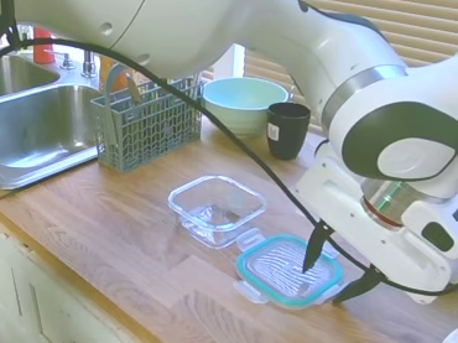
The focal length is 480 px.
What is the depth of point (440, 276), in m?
0.491
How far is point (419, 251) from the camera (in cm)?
50.8
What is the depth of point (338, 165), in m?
0.549
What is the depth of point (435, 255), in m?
0.484
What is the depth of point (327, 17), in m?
0.457
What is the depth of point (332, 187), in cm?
56.6
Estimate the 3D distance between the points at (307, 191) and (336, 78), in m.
0.196
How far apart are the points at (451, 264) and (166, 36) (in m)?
0.377
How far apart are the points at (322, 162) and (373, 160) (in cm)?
16.2
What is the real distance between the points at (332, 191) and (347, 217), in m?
0.034
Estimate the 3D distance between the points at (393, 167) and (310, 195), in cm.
18.7
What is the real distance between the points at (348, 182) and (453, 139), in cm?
16.0
